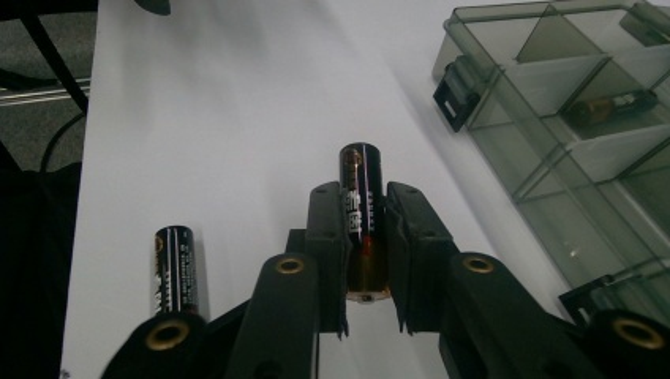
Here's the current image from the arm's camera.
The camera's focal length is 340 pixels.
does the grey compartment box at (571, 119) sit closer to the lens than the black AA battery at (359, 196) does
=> No
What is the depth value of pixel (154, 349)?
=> 5.3 cm
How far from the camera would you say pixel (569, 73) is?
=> 17.2 cm
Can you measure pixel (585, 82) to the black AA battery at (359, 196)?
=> 16.2 cm
